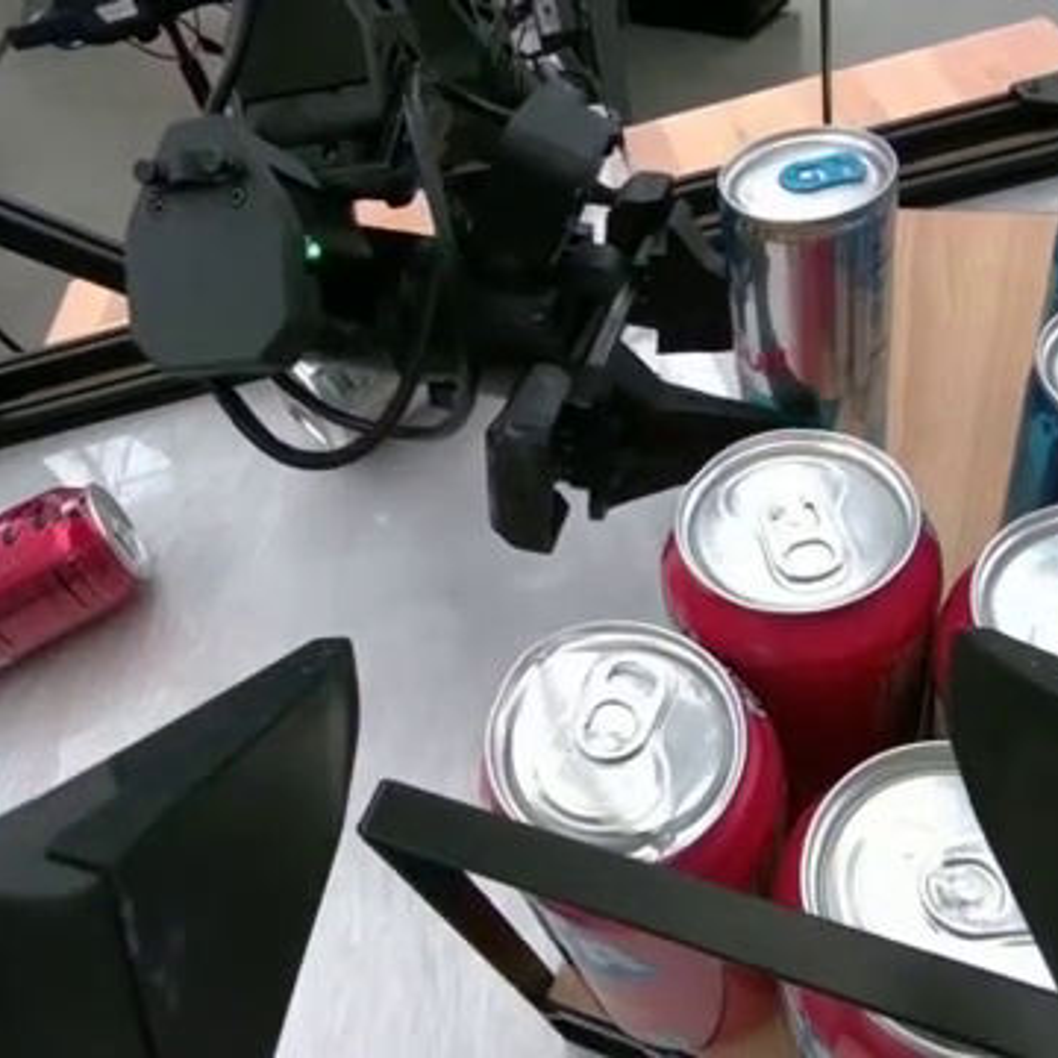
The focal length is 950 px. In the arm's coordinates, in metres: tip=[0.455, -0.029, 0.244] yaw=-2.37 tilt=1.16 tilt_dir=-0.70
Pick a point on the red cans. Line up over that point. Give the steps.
Red cans: at (797, 559)
Where the gripper would land: (710, 904)
Gap right in the image ≈ 0.027 m
Gap up in the image ≈ 0.077 m
Image right, in the arm's axes = (cos(yaw), sin(yaw)) = (cos(-2.37), sin(-2.37)) = (-0.717, -0.697)
Image up, in the arm's axes = (-sin(yaw), cos(yaw)) = (0.697, -0.717)
Move = gap right × image right + gap up × image up = 0.027 × (-0.717, -0.697) + 0.077 × (0.697, -0.717) = (0.034, -0.074) m
Target = tip + move = (0.455, -0.029) + (0.034, -0.074) = (0.489, -0.103) m
Distance to move = √(0.034² + (-0.074)²) = 0.081 m
Lined up to begin with (within 0.02 m)? 0.081 ≥ 0.02, so no
